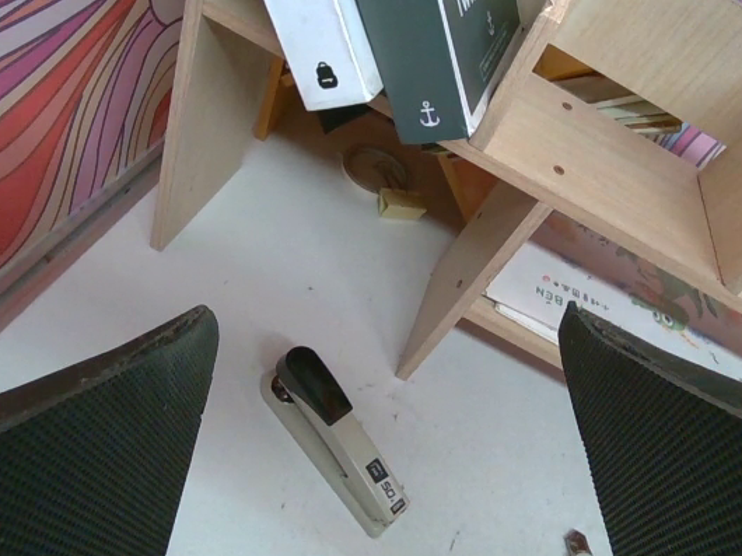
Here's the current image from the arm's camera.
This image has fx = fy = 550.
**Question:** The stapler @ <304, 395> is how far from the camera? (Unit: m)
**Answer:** 0.410 metres

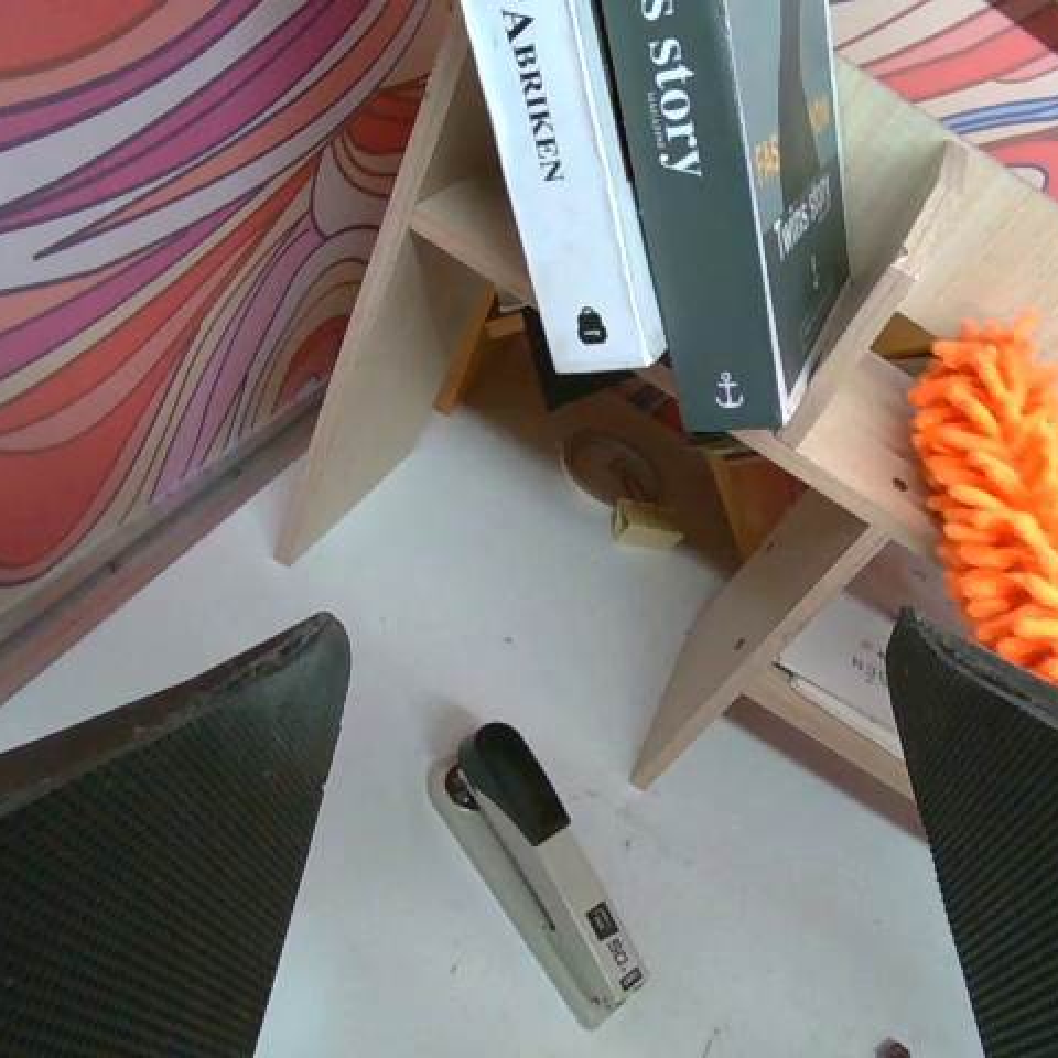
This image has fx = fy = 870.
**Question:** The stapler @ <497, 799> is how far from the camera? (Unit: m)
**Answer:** 0.425 metres

